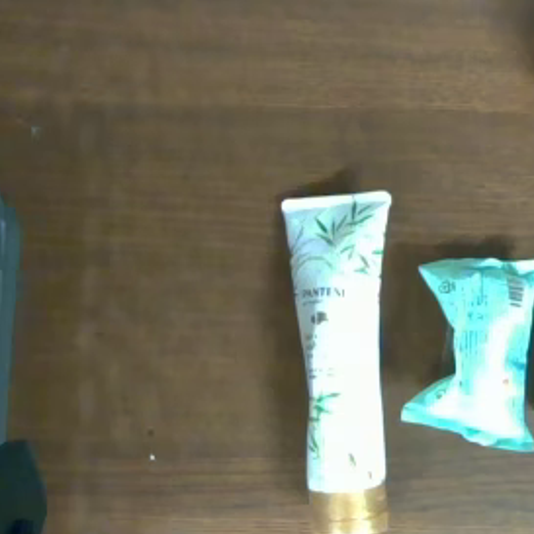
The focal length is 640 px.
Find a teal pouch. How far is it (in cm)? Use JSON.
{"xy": [470, 403], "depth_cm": 38.4}
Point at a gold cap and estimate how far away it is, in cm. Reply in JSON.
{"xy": [349, 513], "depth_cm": 37.7}
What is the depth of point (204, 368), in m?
0.430
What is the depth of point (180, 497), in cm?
41.9
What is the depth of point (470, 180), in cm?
44.9
